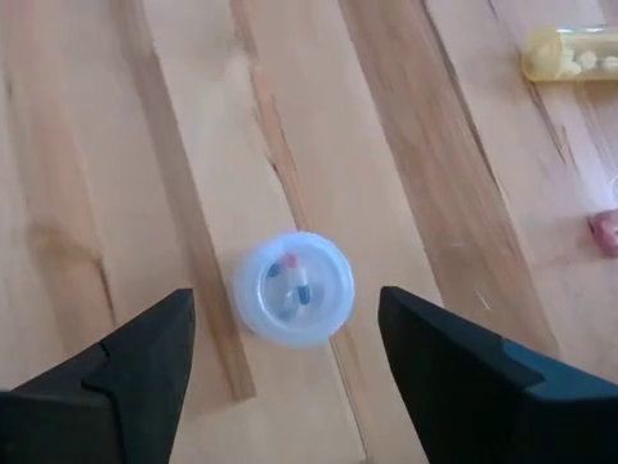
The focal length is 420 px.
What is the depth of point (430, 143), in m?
0.19
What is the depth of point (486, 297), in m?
0.18
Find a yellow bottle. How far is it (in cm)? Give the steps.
Location: (585, 53)
Opposite edges: (589, 27), (590, 78)
Size in the image = √((590 − 589)² + (78 − 27)²) = 51 px
Actual size ≈ 2.5 cm
Depth = focal length × actual size / size in the image = 420 × 2.5 / 51 = 20.6 cm
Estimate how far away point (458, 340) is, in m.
0.07
